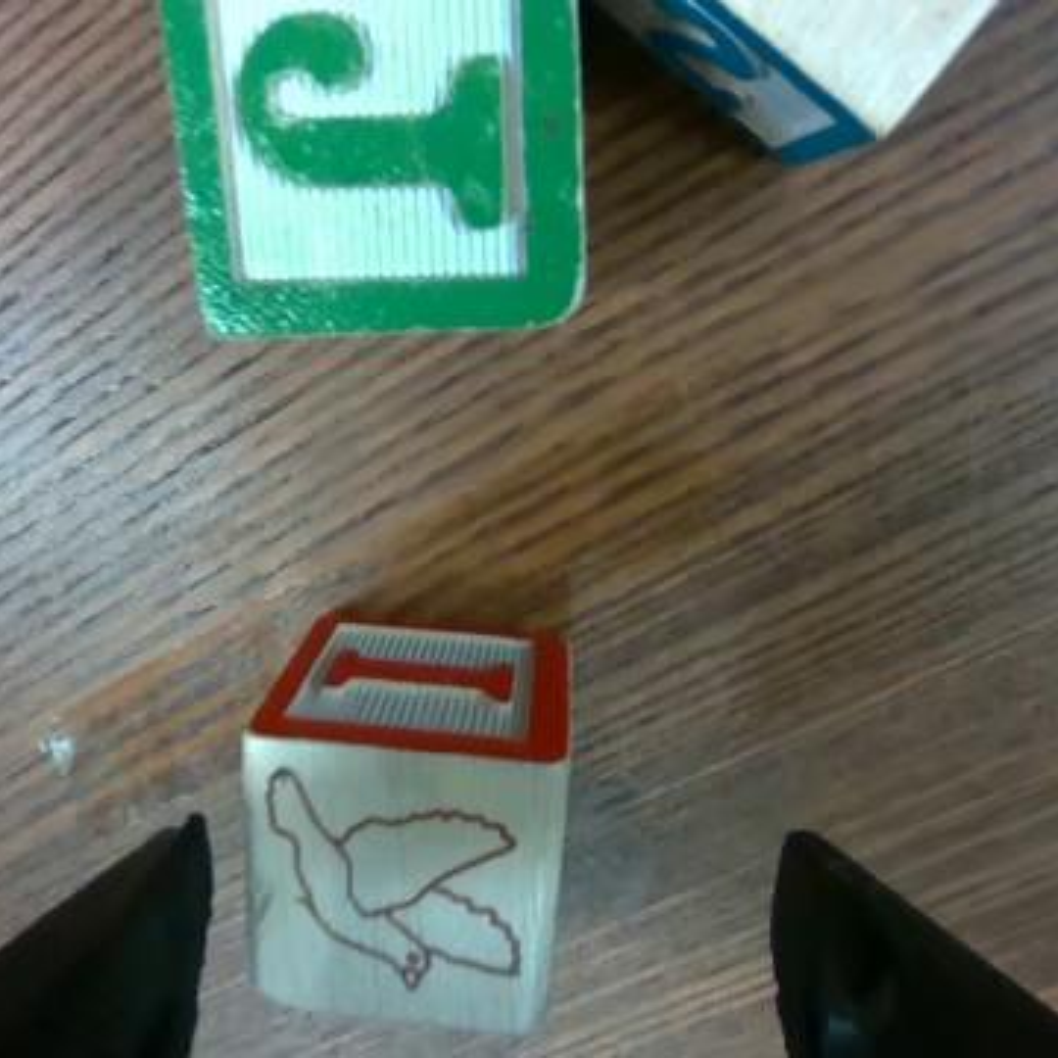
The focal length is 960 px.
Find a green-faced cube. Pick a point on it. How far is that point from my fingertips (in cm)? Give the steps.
Where the fingertips would meet: pixel (488, 876), depth: about 9.5 cm
Green-faced cube: pixel (371, 113), depth: about 6.9 cm
Forward = object depth - fingertip depth = 6.9 - 9.5 = -2.6 cm
Right of the fingertips: about -0.8 cm
Down from the fingertips: about -6.5 cm
Distance = sqrt(forward^2 + right^2 + down^2) = sqrt((-2.6)^2 + (-0.8)^2 + (-6.5)^2) = 7.0 cm
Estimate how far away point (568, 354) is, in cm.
10.2
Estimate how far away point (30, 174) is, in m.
0.102
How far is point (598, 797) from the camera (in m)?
0.116
